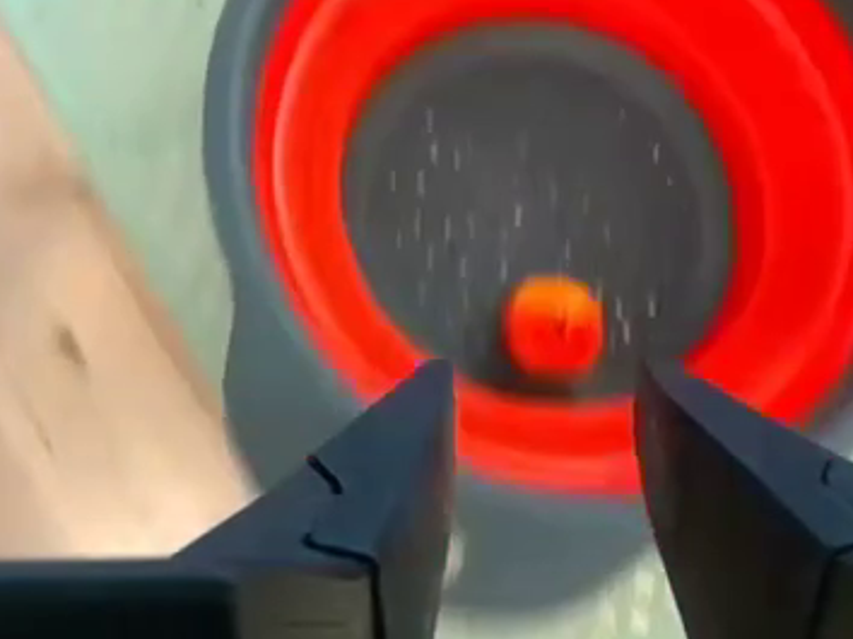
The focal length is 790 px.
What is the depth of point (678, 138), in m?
0.282
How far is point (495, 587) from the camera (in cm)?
17.0
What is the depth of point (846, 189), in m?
0.237
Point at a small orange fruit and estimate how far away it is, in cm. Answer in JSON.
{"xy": [550, 321], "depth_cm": 24.0}
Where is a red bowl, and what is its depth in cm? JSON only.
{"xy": [591, 126], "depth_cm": 28.3}
